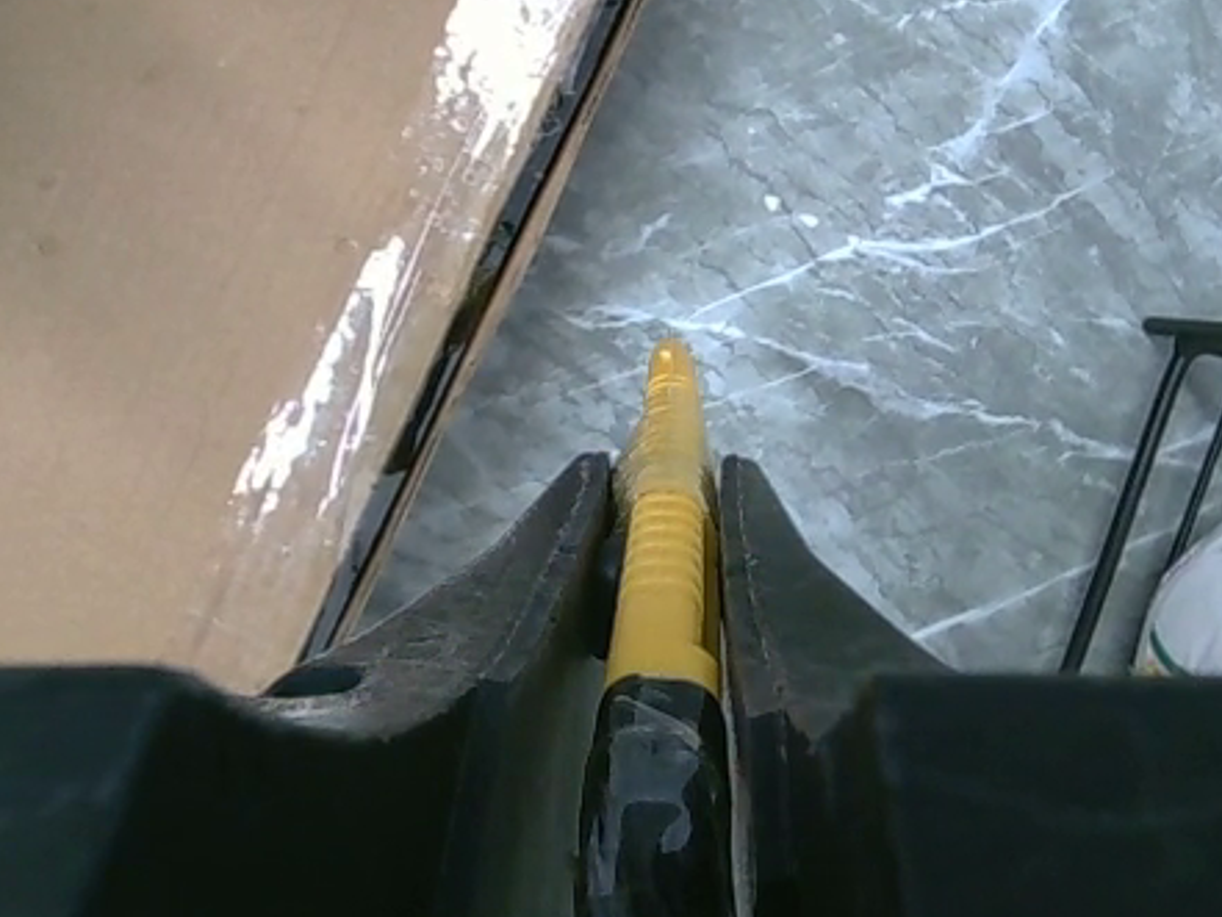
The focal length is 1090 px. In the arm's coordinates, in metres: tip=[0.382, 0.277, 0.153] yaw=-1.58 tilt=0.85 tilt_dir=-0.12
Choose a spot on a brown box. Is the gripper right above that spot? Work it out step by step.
Brown box: at (211, 1)
Going straight down, the gripper lands at: (663, 483)
Gap right in the image ≈ -0.082 m
Gap up in the image ≈ 0.083 m
Image right, in the arm's axes = (cos(yaw), sin(yaw)) = (cos(-1.58), sin(-1.58)) = (-0.009, -1.000)
Image up, in the arm's axes = (-sin(yaw), cos(yaw)) = (1.000, -0.009)
Move = gap right × image right + gap up × image up = -0.082 × (-0.009, -1.000) + 0.083 × (1.000, -0.009) = (0.084, 0.081) m
Goal = tip + move = (0.382, 0.277) + (0.084, 0.081) = (0.466, 0.358) m
Distance to move = √(0.084² + 0.081²) = 0.117 m
Lined up (within 0.02 m)? 0.117 ≥ 0.02, so no
